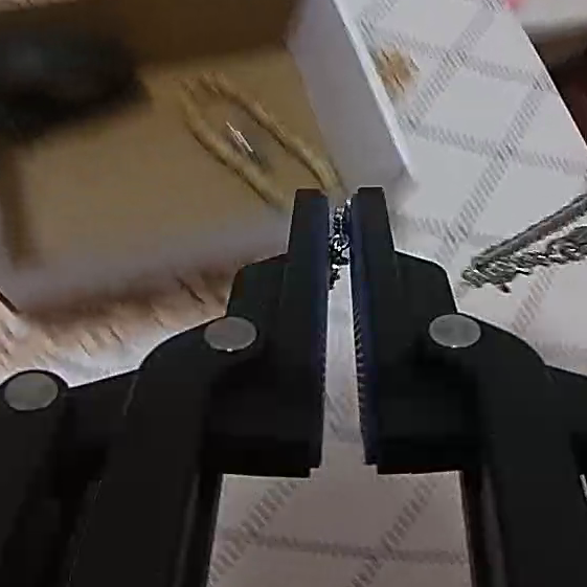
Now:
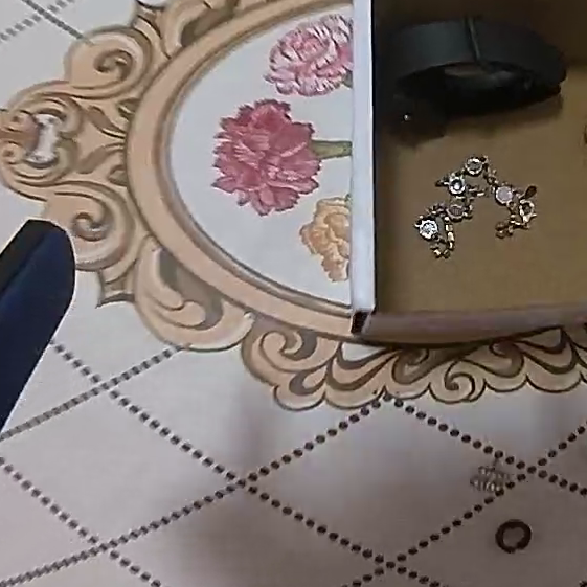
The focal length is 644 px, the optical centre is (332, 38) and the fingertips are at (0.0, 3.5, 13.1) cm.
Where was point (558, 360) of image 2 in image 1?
[181, 305]
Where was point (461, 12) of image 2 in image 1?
[37, 40]
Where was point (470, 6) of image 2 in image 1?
[43, 35]
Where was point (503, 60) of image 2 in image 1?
[80, 71]
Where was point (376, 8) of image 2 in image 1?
out of view
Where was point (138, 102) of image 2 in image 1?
out of view
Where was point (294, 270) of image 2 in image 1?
out of view
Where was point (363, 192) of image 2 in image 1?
out of view
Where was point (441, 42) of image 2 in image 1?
[25, 66]
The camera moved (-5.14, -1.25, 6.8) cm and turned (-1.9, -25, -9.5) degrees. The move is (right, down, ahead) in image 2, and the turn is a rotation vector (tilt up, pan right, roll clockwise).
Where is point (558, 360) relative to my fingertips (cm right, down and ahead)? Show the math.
Match in image 1: (181, 305)
Lens distortion: too large to triangulate
Depth ≈ 21.5 cm
Right of the camera ≈ 8.7 cm
Down from the camera ≈ 12.4 cm
Offset = (right, down, depth) - fingertips = (8.7, 12.4, 21.5) - (0.0, 3.5, 13.1) = (8.7, 8.9, 8.4) cm
Would the fingertips close on that exact spot? no
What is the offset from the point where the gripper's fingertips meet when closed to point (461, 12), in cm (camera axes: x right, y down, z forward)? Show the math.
Match in image 1: (37, 40)
Lens distortion: too large to triangulate
Depth ≈ 24.0 cm
Right of the camera = (x - centre x) · depth / focal length = (461 - 332) · 24.0 / 644 = 4.8 cm
Down from the camera = (y - centre y) · depth / focal length = (12 - 38) · 24.0 / 644 = -1.0 cm
Offset = (right, down, depth) - fingertips = (4.8, -1.0, 24.0) - (0.0, 3.5, 13.1) = (4.8, -4.5, 10.9) cm
Would the fingertips close on that exact spot? no
